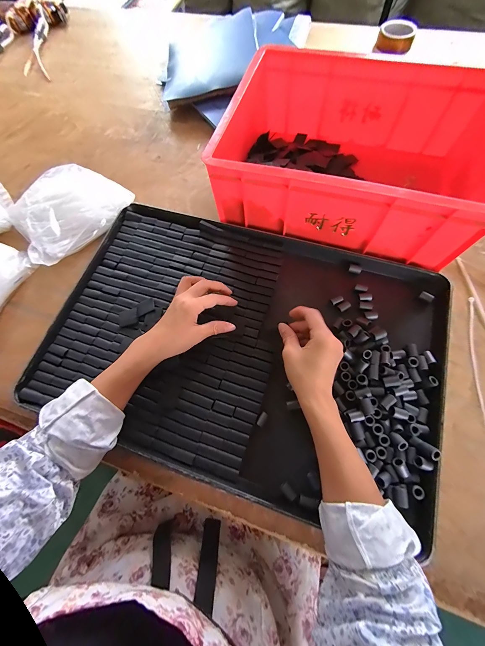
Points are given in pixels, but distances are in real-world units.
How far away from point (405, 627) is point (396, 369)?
25.4cm

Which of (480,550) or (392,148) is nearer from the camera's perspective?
(480,550)

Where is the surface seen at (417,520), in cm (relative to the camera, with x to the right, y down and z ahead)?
(20.8, 23.5, 30.6)

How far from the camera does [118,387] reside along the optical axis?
0.32 metres

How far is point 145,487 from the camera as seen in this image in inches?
17.29

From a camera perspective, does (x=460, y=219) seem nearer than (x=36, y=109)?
Yes

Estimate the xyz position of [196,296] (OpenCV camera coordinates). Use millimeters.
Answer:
(-64, -37, 360)

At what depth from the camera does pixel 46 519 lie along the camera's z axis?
26.4 cm

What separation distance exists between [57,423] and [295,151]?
1.941 ft

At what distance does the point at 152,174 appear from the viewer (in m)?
0.57

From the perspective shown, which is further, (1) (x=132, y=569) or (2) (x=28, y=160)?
(2) (x=28, y=160)

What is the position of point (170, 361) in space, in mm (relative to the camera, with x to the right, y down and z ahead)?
(-108, 58, 386)

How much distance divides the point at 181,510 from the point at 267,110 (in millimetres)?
756

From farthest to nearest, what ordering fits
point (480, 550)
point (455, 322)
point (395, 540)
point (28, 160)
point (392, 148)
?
point (28, 160) → point (392, 148) → point (455, 322) → point (480, 550) → point (395, 540)

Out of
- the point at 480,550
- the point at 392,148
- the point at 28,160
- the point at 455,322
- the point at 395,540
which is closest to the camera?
the point at 395,540

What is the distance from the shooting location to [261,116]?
49.5cm

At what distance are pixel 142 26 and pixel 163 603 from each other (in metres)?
1.45

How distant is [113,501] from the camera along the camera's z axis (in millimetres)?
430

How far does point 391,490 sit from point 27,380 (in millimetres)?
530

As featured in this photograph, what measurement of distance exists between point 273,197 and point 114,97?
0.63m

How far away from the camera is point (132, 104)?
26.11 inches

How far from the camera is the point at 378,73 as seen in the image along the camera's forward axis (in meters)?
0.43

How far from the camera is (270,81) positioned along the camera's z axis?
47.1cm
